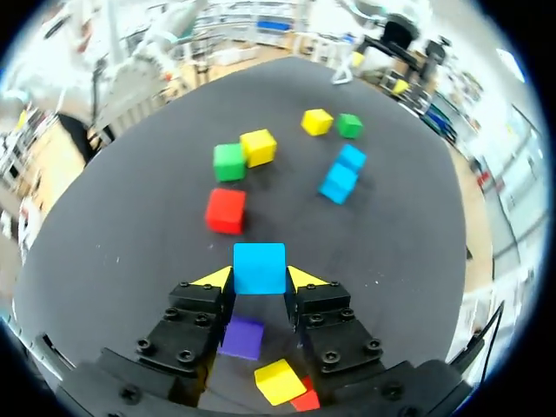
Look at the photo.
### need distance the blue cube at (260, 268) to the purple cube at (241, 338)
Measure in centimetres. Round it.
Looks like 6 cm.

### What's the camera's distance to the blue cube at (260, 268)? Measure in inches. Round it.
Maybe 4 in.

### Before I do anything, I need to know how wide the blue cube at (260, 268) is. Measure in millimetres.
That'd be about 30 mm.

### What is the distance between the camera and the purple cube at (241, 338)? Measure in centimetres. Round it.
It's roughly 10 cm from the lens.

